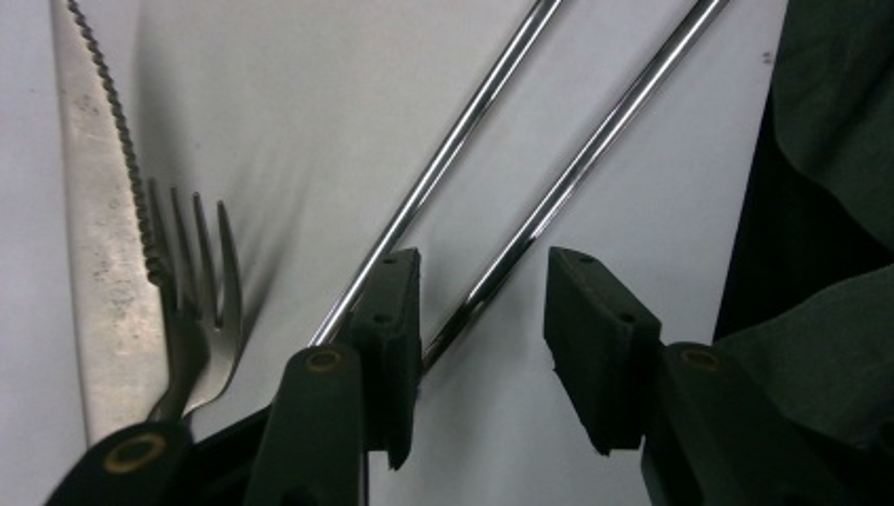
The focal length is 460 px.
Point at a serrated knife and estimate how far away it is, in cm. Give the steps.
Pixel: (119, 323)
Edge pixels: (67, 222), (145, 215)
Span in pixels = sqrt((145 - 67)^2 + (222 - 215)^2) = 78 px
True span: about 1.8 cm
Depth = focal length * true span / span in pixels = 460 * 1.8 / 78 = 10.6 cm
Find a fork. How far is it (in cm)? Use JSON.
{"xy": [203, 325], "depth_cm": 12.2}
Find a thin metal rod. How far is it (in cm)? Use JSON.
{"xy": [696, 22], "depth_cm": 11.8}
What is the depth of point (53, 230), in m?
0.124
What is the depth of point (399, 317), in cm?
7.3
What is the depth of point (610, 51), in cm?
11.9
